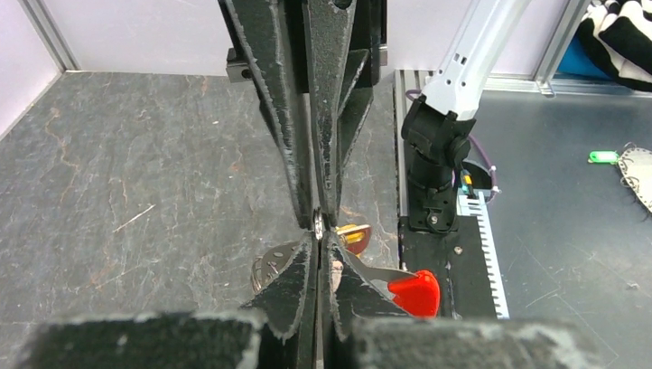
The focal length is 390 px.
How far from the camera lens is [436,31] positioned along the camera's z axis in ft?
2.480

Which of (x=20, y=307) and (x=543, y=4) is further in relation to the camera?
(x=543, y=4)

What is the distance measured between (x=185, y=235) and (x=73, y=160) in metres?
0.272

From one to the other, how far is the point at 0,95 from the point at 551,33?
1034mm

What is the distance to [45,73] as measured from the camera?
2.675 feet

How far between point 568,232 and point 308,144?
0.543 meters

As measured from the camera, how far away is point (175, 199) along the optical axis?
23.61 inches

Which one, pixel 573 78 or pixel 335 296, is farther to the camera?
pixel 573 78

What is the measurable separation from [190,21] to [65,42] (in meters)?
0.299

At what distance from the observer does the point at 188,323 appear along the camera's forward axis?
3.3cm

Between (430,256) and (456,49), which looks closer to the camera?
(456,49)

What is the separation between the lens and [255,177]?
62.8cm

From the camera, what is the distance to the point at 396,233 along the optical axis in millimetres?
556

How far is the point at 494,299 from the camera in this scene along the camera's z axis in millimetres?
487

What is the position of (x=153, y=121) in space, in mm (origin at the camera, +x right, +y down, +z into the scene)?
(-320, -116, 721)

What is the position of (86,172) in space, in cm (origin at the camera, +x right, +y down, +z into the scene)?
(-39.5, -2.0, 63.8)

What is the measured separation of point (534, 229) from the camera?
0.556m

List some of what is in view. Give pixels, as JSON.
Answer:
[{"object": "red keyring", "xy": [414, 291]}, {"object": "yellow-capped key", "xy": [354, 235]}]
